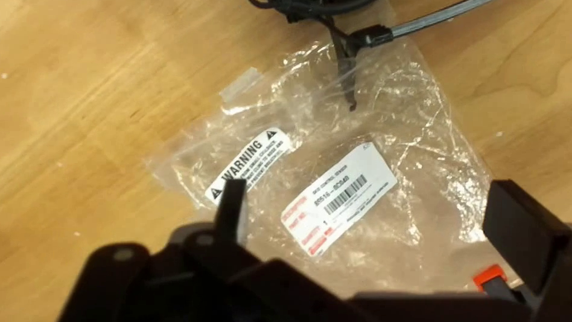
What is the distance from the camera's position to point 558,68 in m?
0.347

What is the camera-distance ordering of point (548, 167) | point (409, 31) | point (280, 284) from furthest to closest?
point (548, 167) → point (409, 31) → point (280, 284)

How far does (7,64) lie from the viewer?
0.389 m

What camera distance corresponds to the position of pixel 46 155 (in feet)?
1.357

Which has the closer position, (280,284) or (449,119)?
(280,284)

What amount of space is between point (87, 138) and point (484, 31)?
0.350m

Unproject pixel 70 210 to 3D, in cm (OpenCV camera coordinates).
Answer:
(-20.8, 4.8, 43.0)

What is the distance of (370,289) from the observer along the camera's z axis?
42.2cm

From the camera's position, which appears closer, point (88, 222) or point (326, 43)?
point (326, 43)

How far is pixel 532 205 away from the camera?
13.6cm

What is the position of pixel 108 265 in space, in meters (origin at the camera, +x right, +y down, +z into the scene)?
(-0.040, 0.024, 0.101)

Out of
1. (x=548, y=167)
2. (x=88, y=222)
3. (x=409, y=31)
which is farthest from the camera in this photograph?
(x=88, y=222)

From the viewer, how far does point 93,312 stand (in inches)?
3.44

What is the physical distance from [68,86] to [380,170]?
11.12 inches

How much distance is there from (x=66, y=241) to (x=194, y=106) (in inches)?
7.71

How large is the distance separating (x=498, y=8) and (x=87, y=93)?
346 millimetres

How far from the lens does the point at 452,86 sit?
36.0 cm

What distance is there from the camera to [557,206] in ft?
1.263

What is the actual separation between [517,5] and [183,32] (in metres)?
0.263

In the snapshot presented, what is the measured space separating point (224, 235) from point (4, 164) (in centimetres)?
39.3

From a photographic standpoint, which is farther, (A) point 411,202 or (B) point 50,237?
(B) point 50,237

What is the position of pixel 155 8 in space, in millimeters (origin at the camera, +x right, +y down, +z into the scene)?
(-106, -124, 361)

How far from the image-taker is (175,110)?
388mm
